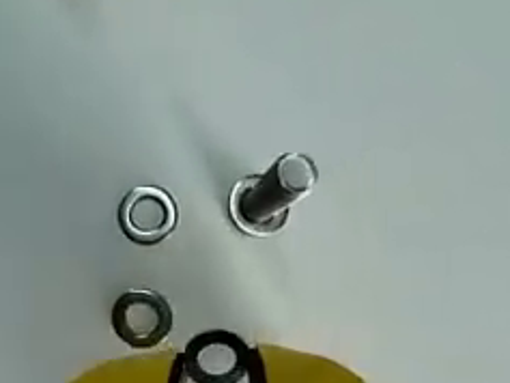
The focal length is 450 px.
How wide is the small steel washer near <147, 194> where the fingers would close on it?
Answer:
19 mm
